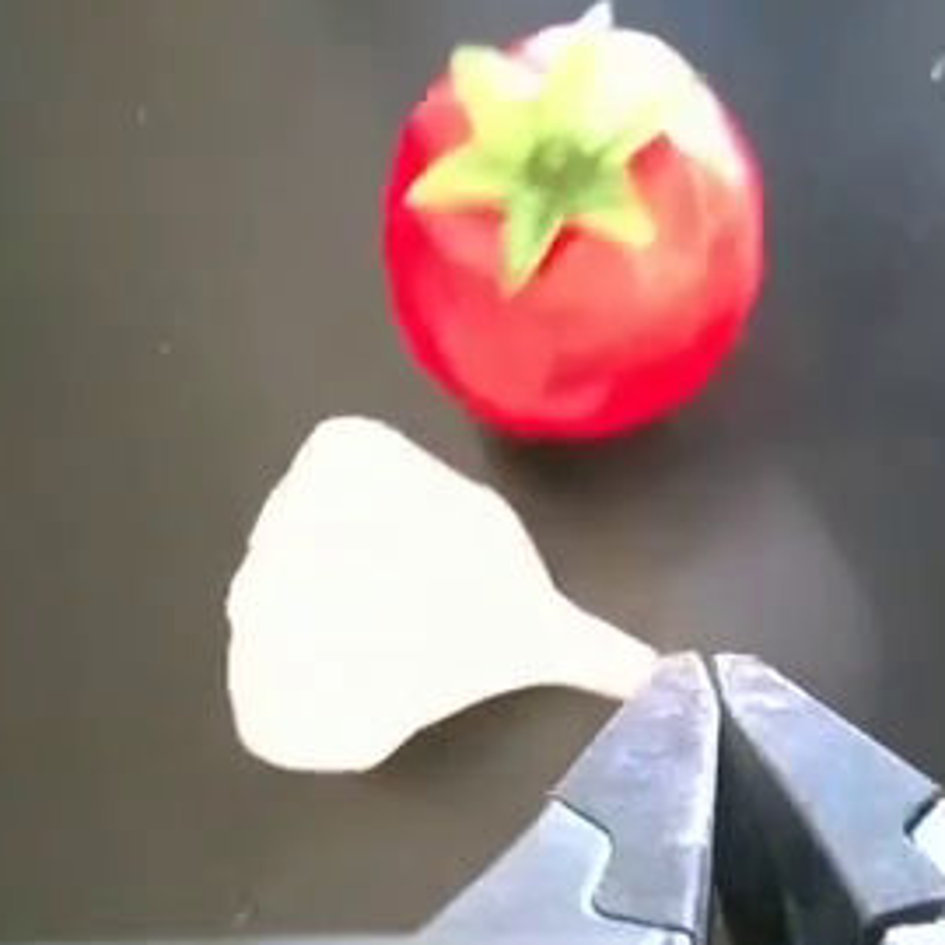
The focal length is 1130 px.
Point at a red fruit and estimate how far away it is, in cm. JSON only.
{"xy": [575, 204], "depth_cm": 18.2}
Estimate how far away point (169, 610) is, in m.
0.23
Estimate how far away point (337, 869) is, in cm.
21.0
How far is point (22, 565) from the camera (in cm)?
23.7
